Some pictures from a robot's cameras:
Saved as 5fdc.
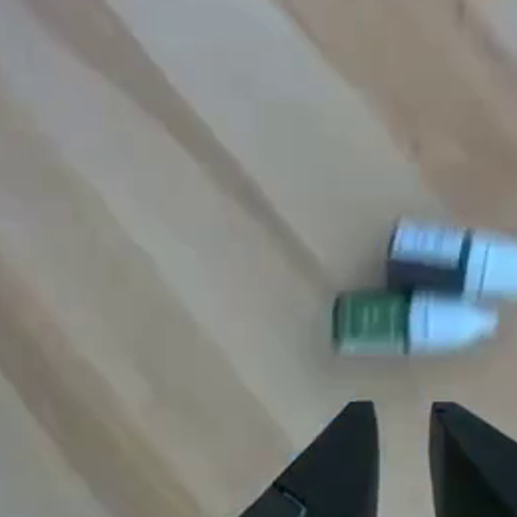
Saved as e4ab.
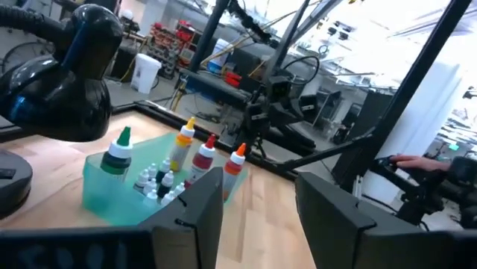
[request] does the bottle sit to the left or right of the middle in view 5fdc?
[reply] right
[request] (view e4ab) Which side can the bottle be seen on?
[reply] left
